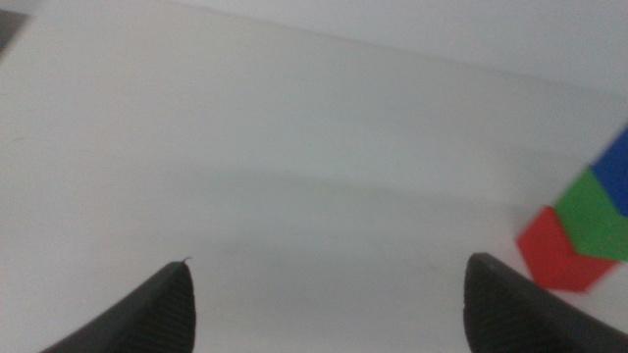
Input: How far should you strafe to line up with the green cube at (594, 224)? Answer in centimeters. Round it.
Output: right: 20 cm
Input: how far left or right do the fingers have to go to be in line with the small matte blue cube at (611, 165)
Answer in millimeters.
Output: right: 204 mm
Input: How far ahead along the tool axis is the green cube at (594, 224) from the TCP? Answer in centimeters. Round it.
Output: 19 cm
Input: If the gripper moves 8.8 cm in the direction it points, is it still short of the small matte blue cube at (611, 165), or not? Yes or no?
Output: yes
